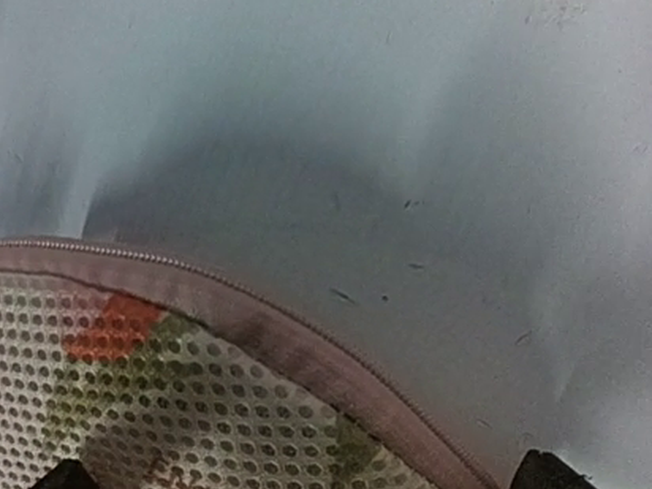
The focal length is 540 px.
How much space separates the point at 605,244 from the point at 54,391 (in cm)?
11.5

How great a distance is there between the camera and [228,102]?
0.149m

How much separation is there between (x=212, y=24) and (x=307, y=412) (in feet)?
0.380

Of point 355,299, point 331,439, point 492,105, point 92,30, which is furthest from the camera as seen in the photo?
point 92,30

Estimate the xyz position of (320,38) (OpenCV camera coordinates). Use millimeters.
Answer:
(-1, -52, 132)

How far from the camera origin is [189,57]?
0.156 m

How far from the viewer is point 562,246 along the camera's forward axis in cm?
10.6

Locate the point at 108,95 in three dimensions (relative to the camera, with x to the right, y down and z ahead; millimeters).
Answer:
(-78, -53, 179)

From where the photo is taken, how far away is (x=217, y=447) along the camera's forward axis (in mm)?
93

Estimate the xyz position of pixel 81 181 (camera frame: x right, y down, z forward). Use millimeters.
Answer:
(-93, -23, 191)

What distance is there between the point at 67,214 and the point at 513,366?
0.559ft

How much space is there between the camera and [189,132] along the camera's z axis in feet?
0.519

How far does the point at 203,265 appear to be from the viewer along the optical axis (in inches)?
6.27

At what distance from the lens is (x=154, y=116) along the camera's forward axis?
166 millimetres

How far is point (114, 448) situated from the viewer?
0.315 feet

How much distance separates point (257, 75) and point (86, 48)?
89mm

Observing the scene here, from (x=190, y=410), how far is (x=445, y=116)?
0.266 feet

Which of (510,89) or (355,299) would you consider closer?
(510,89)

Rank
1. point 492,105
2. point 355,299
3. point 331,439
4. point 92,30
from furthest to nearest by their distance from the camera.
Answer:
point 92,30 → point 355,299 → point 492,105 → point 331,439

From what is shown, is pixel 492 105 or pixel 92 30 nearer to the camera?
pixel 492 105

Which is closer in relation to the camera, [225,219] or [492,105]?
[492,105]

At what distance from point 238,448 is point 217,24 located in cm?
11.8

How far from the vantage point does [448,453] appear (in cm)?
9.7
